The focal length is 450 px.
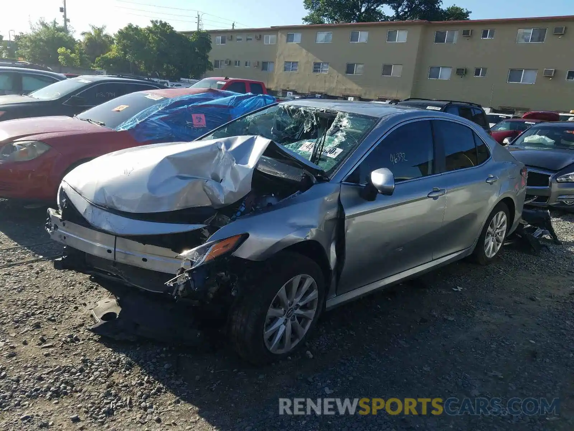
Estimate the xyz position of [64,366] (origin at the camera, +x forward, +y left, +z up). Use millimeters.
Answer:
(2805, 1384, -940)

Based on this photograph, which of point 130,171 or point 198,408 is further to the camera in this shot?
point 130,171

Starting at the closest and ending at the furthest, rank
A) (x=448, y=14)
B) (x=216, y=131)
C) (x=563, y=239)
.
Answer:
(x=216, y=131), (x=563, y=239), (x=448, y=14)

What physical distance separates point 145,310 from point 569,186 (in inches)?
292

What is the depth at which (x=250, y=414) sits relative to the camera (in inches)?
101

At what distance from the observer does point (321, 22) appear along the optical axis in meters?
48.7

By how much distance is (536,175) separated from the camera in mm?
7789

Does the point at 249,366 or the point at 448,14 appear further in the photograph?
the point at 448,14

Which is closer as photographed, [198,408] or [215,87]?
[198,408]

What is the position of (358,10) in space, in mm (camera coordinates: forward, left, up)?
(46062, -7357, 20971)

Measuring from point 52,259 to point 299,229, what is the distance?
271cm

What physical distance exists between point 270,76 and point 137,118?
37.7 meters

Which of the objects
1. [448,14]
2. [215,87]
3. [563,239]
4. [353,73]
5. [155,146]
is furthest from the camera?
[448,14]

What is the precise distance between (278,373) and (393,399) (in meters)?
0.74

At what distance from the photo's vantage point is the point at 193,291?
8.17ft

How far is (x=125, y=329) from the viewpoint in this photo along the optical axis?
3043 mm

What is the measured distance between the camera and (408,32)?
3331 centimetres

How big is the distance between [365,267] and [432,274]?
5.66 ft

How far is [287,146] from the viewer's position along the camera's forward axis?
3.79 m

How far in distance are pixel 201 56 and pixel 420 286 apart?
39.0 m

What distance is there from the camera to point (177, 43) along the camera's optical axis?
38281 mm

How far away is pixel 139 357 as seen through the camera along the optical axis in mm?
2955

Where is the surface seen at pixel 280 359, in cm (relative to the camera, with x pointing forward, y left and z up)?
(301, 4, -96)
